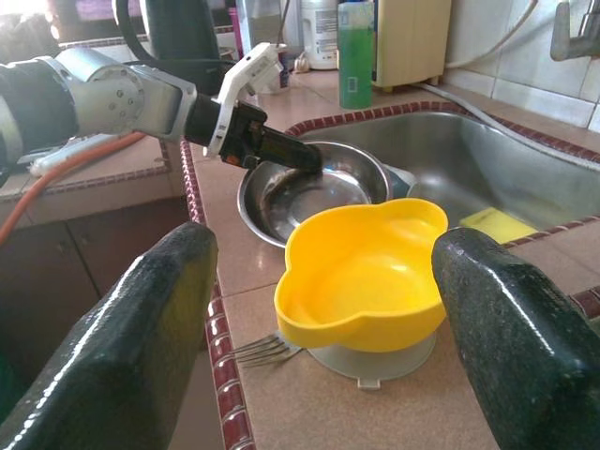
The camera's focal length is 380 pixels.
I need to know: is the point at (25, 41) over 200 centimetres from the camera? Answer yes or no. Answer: no
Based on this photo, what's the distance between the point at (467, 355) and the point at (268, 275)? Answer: Taking depth into account, the point at (467, 355) and the point at (268, 275) are 25.2 centimetres apart.
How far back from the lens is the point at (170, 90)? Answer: The camera sees the point at (170, 90) at a depth of 33.6 centimetres.
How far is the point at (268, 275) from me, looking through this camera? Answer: In this image, the depth of the point at (268, 275) is roughly 32.6 centimetres.
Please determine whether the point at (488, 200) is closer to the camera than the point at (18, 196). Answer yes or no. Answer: yes
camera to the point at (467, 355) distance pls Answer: From the lens, the point at (467, 355) is about 8.3 centimetres away.
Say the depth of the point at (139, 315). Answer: The range from the camera to the point at (139, 315) is 6.1 centimetres.
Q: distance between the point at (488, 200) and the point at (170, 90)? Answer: From the point at (488, 200) to the point at (170, 90) it is 53.1 centimetres.
